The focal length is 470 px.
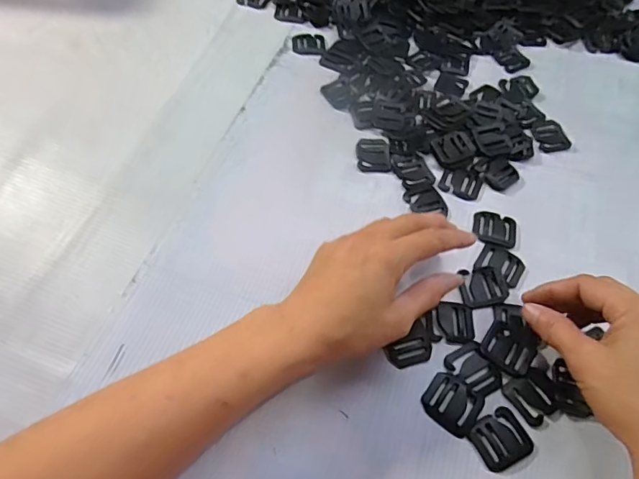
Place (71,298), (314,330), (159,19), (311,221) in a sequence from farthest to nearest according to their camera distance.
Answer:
1. (159,19)
2. (311,221)
3. (71,298)
4. (314,330)

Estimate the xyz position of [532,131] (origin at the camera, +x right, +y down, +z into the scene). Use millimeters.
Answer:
(203, -103, 448)

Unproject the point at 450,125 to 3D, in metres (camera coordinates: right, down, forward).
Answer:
(0.122, -0.106, 0.440)

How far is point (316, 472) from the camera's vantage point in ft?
0.934

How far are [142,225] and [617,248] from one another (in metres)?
0.389

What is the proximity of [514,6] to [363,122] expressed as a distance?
264 mm

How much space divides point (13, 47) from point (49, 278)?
0.296 m

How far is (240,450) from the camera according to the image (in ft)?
0.942

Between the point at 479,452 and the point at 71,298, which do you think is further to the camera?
the point at 71,298

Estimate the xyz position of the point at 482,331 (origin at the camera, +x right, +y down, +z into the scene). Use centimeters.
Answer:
(11.6, 6.6, 33.6)

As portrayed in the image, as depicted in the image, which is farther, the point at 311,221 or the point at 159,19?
the point at 159,19

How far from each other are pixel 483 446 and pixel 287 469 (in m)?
0.123

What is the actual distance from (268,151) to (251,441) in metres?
0.245

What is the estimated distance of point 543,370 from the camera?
325 millimetres

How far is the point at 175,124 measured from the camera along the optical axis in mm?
437

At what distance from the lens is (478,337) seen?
13.15 inches

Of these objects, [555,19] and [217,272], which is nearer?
[217,272]

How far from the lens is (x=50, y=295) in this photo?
0.342 meters

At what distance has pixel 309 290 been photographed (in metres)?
0.291

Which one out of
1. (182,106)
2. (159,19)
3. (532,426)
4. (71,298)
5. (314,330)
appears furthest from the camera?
(159,19)

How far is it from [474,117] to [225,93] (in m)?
0.240

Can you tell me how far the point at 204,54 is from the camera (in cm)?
49.4

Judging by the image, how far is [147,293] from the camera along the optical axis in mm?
341
